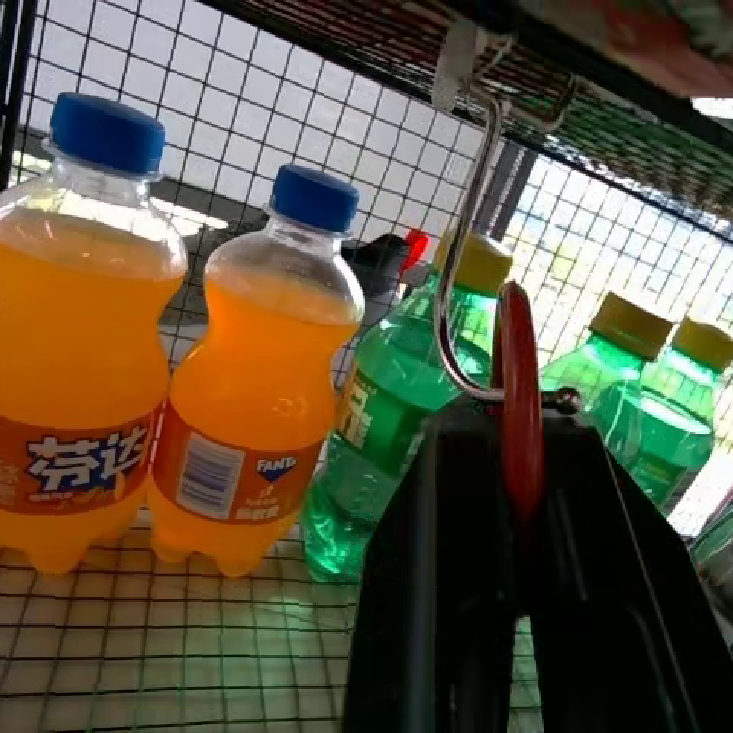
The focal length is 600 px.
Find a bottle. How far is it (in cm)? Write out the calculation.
Pixel: (60, 359)
Edges: (31, 563), (104, 100)
Apparent span = sqrt((104 - 31)**2 + (563 - 100)**2) = 469 px
Physical span ~ 15.6 cm
Distance = focal length * physical span / apparent span = 600 * 15.6 / 469 = 20.0 cm
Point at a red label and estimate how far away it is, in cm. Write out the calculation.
Pixel: (229, 484)
Edges: (156, 454), (304, 490)
Apparent span = sqrt((304 - 156)**2 + (490 - 454)**2) = 152 px
Physical span ~ 5.6 cm
Distance = focal length * physical span / apparent span = 600 * 5.6 / 152 = 22.1 cm
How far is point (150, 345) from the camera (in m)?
0.199
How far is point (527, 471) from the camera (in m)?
0.069
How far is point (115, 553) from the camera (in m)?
0.231
